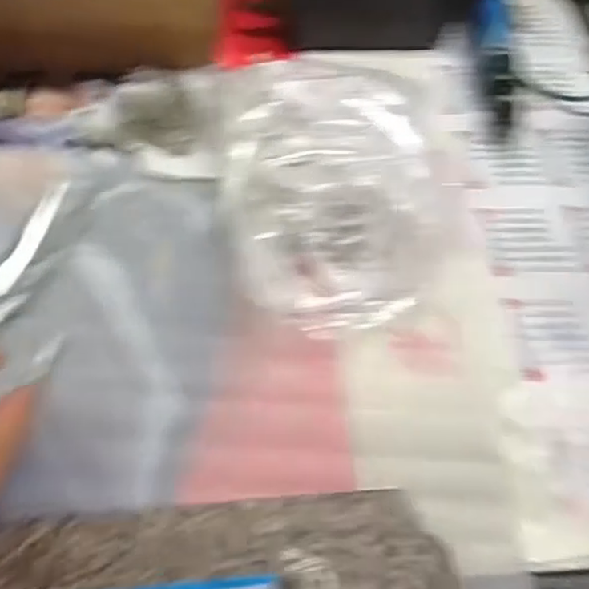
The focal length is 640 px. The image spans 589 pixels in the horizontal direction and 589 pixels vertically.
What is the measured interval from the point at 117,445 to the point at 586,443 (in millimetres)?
291

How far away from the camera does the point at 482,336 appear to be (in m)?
0.44

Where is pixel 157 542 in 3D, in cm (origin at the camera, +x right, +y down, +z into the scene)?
(-7.3, 12.7, 34.6)

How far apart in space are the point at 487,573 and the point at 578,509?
7.3 centimetres

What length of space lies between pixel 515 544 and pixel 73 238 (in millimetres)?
353

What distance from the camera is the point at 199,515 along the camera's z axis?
355mm

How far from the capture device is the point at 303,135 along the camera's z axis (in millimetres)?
457

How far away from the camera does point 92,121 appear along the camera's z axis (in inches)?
20.03

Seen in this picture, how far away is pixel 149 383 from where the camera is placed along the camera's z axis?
0.42 m

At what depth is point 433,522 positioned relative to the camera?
15.45 inches

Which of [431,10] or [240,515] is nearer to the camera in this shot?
[240,515]

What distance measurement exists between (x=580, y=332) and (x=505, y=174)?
143 mm

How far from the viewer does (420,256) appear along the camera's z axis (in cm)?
46.6

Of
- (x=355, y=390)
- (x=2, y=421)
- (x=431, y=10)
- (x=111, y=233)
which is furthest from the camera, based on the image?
(x=431, y=10)

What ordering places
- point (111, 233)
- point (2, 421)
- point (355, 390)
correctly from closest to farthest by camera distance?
point (2, 421) < point (355, 390) < point (111, 233)

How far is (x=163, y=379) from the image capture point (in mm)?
424

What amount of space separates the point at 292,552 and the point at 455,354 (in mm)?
171

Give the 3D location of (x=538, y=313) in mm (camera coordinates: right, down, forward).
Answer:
(173, 10, 467)

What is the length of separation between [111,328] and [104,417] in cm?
6.2

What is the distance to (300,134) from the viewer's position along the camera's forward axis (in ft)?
1.50

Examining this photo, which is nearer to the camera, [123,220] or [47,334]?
[47,334]

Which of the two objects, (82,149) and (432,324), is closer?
(432,324)

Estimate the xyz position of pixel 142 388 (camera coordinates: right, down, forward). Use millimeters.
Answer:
(-101, 58, 420)
